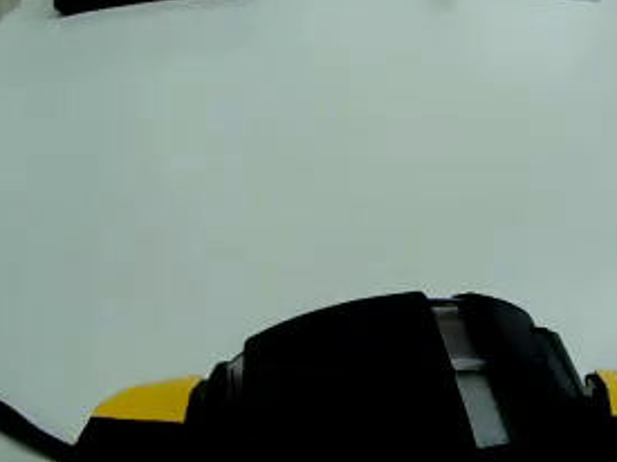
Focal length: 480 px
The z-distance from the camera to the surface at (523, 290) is 0.19 metres.
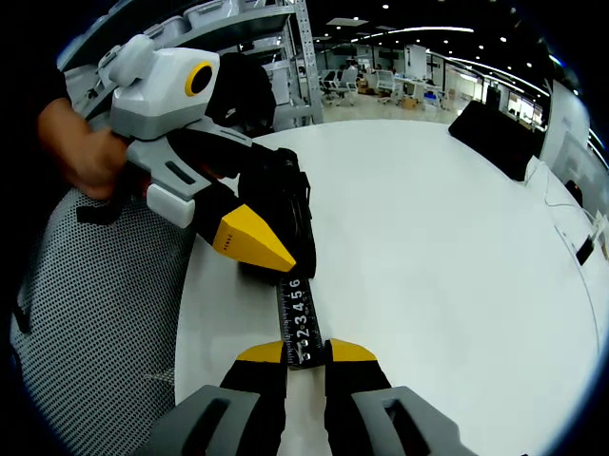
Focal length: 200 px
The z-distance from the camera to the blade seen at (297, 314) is 0.12 metres.
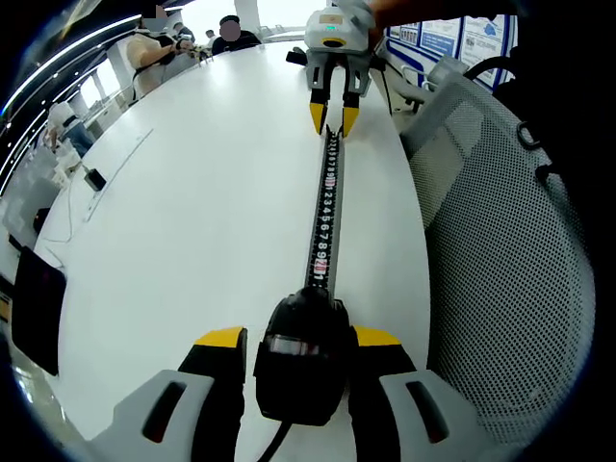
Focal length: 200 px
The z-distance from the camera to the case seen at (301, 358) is 0.07 metres.
